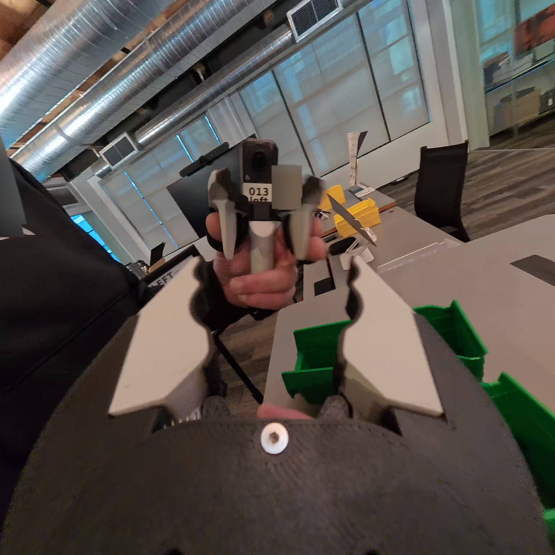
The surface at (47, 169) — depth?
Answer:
The depth is 10.8 ft.
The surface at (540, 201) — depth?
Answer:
The depth is 6.9 ft.
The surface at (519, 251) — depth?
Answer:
The depth is 1.7 ft.
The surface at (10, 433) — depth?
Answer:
The depth is 0.4 ft.
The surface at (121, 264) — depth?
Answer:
The depth is 1.0 ft.
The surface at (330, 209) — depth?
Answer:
The depth is 7.9 ft.
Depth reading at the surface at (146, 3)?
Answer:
Around 6.1 ft.
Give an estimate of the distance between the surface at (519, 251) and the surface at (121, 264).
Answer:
I'd say 2.5 ft.
